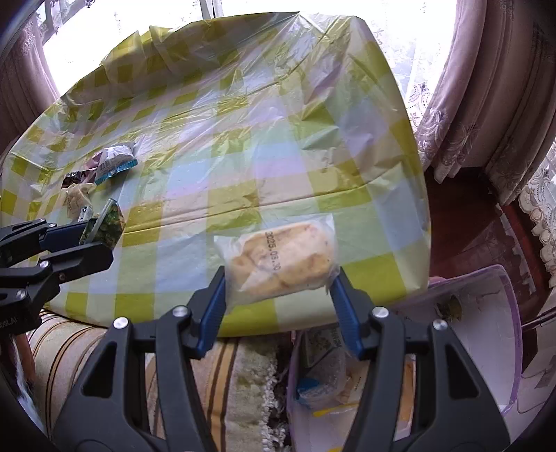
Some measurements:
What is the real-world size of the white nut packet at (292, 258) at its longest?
6.1 centimetres.
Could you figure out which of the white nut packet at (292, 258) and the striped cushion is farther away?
The striped cushion.
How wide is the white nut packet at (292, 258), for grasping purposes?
3.7 centimetres.
